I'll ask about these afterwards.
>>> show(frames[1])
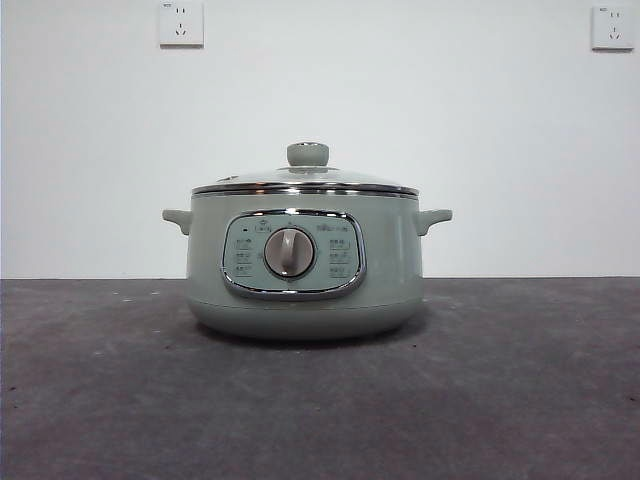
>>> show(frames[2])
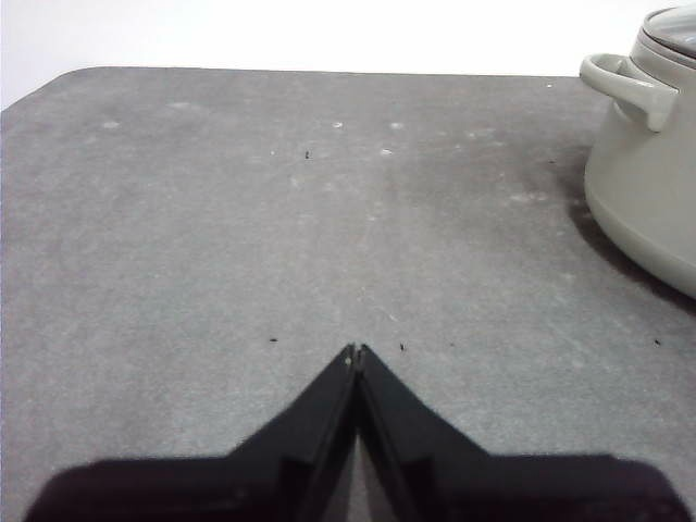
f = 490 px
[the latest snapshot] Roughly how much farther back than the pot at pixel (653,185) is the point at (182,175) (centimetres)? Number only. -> 13.6
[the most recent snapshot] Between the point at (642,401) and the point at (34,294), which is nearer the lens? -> point at (642,401)
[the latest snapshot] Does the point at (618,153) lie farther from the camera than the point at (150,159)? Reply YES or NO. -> NO
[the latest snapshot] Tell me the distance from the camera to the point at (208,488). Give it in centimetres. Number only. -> 5.3
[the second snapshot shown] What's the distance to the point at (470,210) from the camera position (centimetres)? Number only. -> 40.2
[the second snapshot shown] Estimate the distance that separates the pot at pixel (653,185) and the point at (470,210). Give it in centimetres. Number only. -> 13.4
